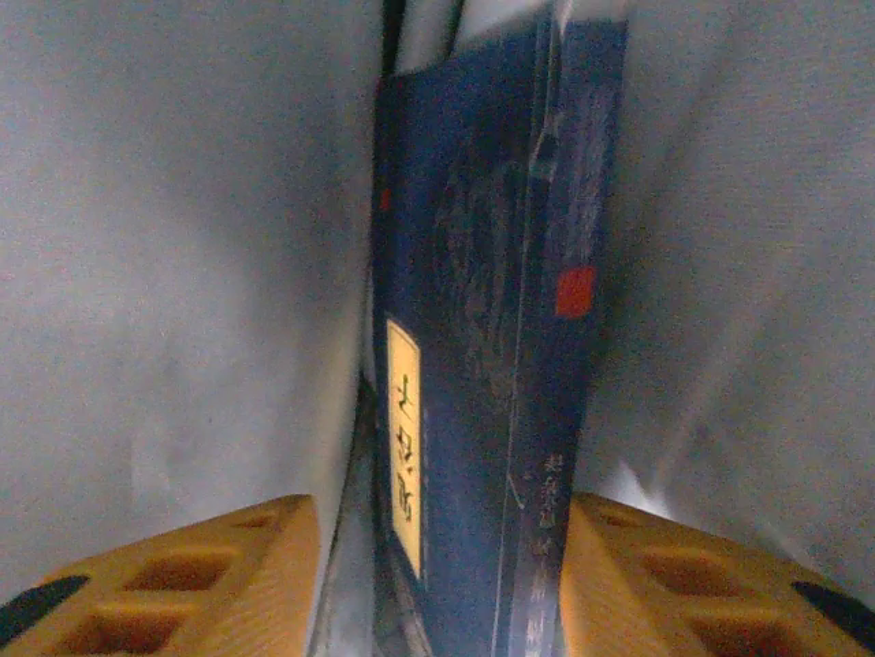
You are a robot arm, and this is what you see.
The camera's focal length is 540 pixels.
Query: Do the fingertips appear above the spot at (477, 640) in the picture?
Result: Yes.
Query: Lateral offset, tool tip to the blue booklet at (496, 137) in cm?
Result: Should be 0.8 cm to the right.
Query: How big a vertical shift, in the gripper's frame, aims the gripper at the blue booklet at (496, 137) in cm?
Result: 6.2 cm up in the tool frame.
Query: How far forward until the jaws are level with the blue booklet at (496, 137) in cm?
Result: 0.8 cm along the approach axis.
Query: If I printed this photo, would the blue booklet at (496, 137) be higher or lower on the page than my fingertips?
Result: The blue booklet at (496, 137) is higher in the photo.
